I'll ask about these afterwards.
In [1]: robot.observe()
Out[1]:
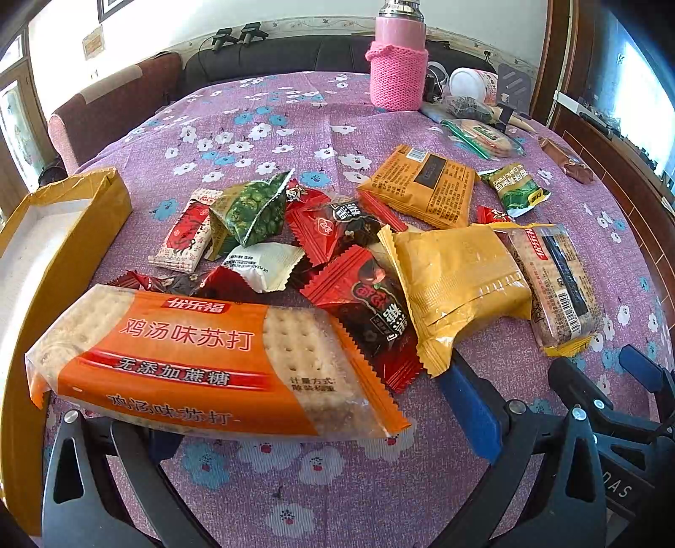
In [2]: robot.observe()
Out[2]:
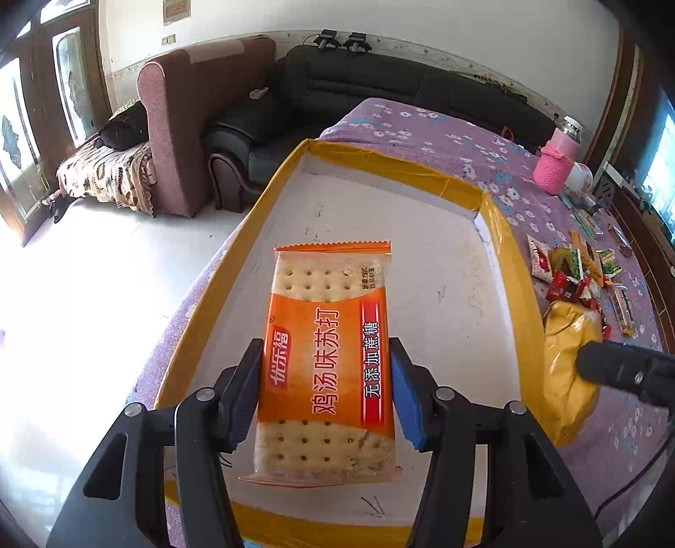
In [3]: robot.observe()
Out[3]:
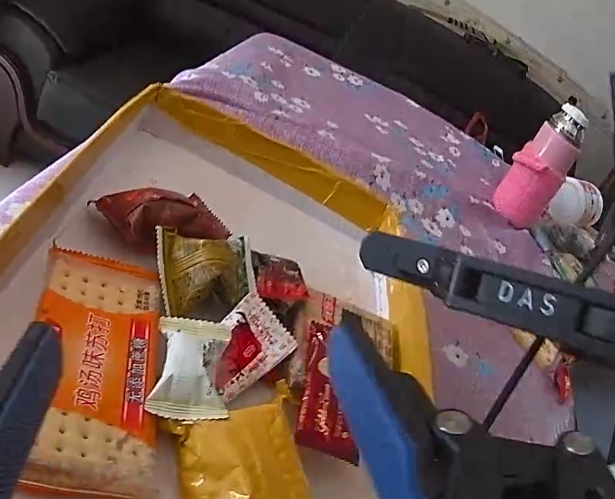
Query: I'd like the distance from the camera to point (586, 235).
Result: ~0.714 m
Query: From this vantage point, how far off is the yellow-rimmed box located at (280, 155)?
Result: ~0.369 m
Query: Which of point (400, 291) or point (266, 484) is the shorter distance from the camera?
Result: point (266, 484)
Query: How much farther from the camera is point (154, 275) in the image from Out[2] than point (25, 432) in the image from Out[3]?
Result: 1.020 m
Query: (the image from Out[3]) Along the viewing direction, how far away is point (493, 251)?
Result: ~0.527 m
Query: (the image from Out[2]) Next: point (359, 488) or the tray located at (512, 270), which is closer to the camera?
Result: point (359, 488)
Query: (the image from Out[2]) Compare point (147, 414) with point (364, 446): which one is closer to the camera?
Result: point (147, 414)
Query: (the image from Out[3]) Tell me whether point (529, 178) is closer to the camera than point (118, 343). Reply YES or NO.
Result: NO
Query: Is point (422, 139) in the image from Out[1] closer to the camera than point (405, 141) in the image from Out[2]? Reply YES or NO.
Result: YES
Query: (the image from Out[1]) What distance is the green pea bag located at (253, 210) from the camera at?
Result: ~0.125 m
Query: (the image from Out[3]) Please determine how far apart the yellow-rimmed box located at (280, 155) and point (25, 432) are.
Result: ~0.317 m
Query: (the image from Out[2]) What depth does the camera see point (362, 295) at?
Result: ~0.120 m
